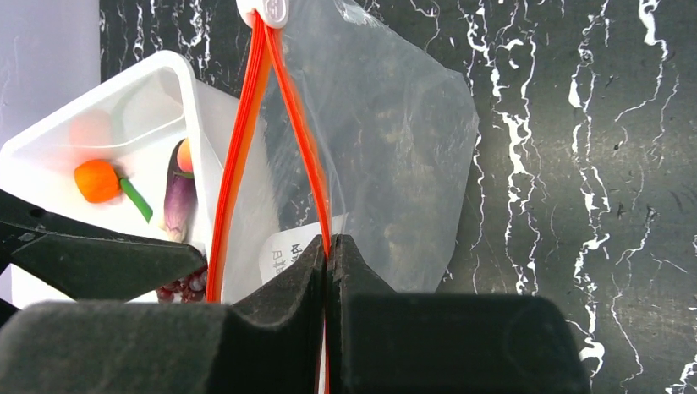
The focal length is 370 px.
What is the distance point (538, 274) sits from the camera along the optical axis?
353mm

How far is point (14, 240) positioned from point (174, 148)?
379mm

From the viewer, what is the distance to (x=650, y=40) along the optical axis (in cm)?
31.4

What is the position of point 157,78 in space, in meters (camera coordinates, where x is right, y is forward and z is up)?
(-0.211, 0.405, 0.132)

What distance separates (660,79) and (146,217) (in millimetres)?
673

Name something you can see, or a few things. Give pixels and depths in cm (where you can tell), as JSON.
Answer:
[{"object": "empty bag", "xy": [397, 145], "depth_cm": 43.5}, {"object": "zipper", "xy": [304, 150]}]

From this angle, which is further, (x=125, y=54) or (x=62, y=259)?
(x=125, y=54)

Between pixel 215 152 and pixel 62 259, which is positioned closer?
pixel 62 259

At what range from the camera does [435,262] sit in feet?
1.318

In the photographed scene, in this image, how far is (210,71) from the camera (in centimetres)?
55.0

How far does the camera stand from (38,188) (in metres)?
0.572

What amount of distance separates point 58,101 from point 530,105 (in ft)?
2.475

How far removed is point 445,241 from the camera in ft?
1.299

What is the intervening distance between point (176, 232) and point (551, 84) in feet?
1.661

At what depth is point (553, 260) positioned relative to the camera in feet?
1.140

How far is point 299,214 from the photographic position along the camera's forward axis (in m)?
0.473

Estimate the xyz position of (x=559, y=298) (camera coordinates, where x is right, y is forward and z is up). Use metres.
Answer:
(0.201, 0.345, -0.096)
